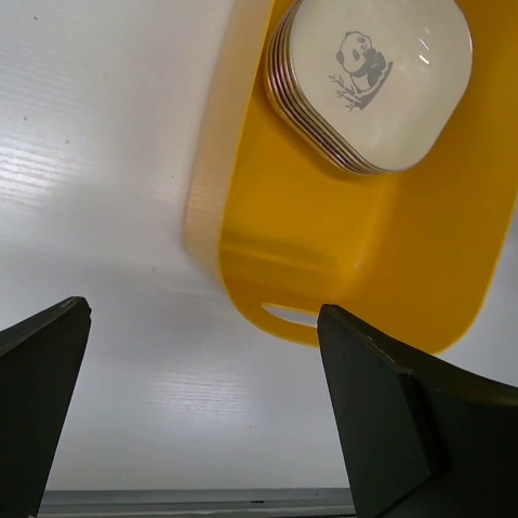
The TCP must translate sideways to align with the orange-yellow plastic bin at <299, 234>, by 7.4 centimeters to the right.
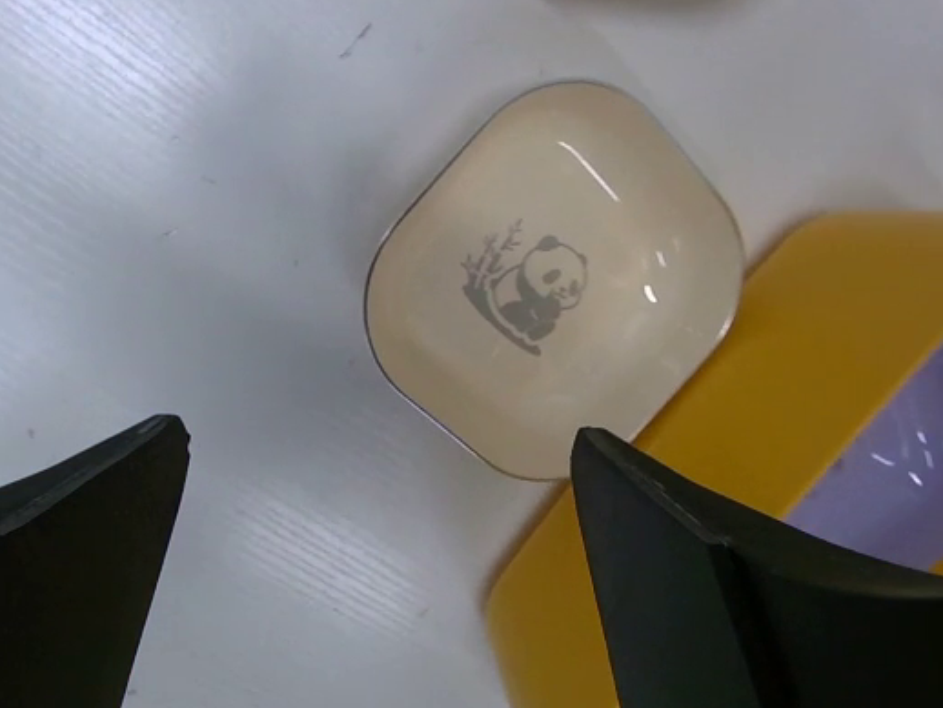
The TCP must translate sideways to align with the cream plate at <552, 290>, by 7.0 centimeters to the right.
